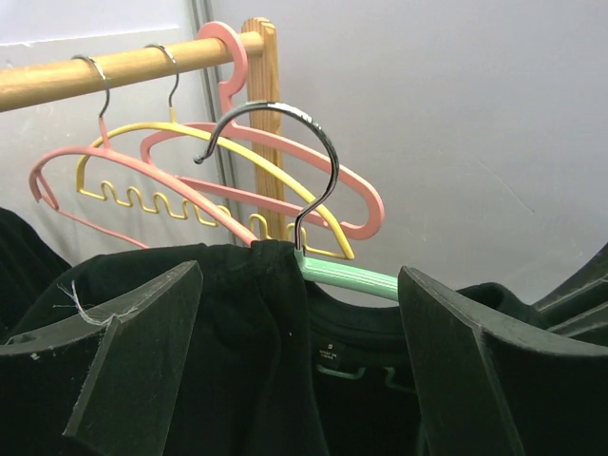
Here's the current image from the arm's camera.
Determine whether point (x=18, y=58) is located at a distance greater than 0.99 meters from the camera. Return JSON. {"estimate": false}
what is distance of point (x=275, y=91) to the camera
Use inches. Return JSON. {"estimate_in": 19.1}
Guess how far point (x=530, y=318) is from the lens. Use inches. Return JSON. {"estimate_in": 6.9}
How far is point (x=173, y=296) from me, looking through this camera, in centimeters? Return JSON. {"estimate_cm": 11.7}
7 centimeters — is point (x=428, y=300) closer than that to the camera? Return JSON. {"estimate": false}
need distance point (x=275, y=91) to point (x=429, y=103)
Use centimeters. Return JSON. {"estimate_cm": 24.8}
